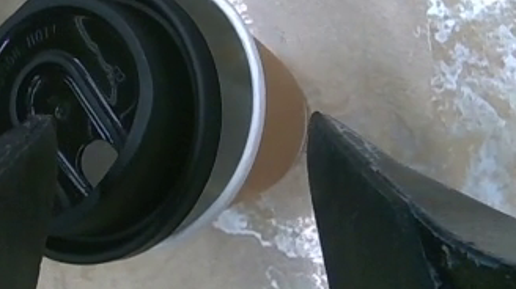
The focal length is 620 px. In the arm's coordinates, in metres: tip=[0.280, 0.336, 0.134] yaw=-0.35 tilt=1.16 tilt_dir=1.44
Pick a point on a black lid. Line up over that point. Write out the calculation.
Black lid: pixel (95, 115)
Where the gripper would land: (212, 135)
Offset right in the picture ≈ -0.032 m
Offset up in the picture ≈ 0.006 m
Picture right, in the arm's axes = (cos(yaw), sin(yaw)) = (cos(-0.35), sin(-0.35)) = (0.939, -0.343)
Picture up, in the arm's axes = (-sin(yaw), cos(yaw)) = (0.343, 0.939)
Move = offset right · picture right + offset up · picture up = -0.032 · (0.939, -0.343) + 0.006 · (0.343, 0.939) = (-0.028, 0.017) m
Target = tip + move = (0.280, 0.336) + (-0.028, 0.017) = (0.252, 0.353) m
Length of the move = √((-0.028)² + 0.017²) = 0.033 m
Already lined up (within 0.02 m)? 0.033 ≥ 0.02, so no
